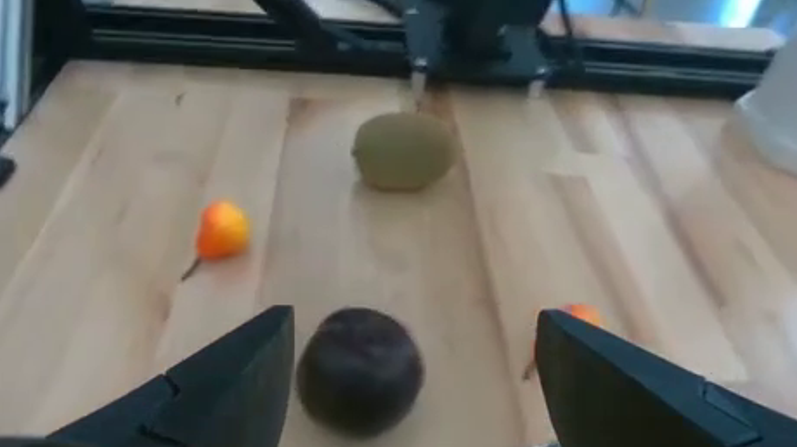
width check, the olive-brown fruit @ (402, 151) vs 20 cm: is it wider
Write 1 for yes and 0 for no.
0

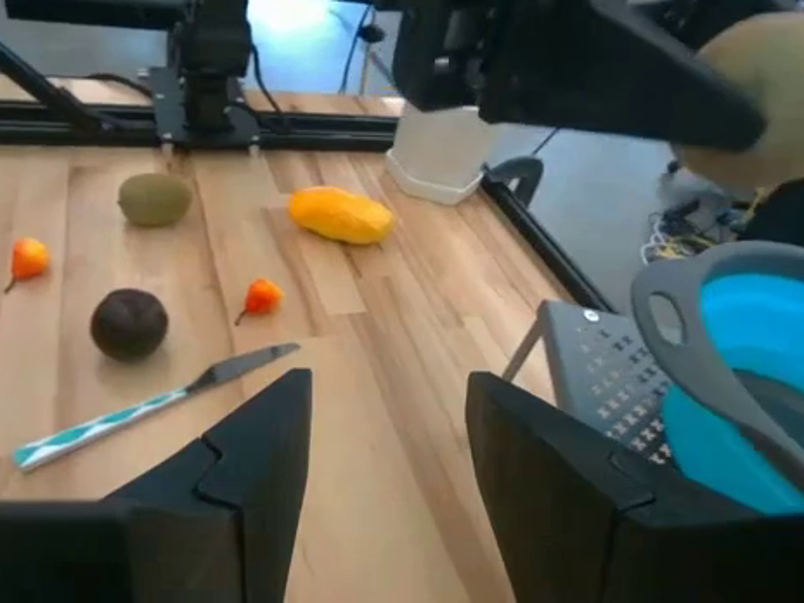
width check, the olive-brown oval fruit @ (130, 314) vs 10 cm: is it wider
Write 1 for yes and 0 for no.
0

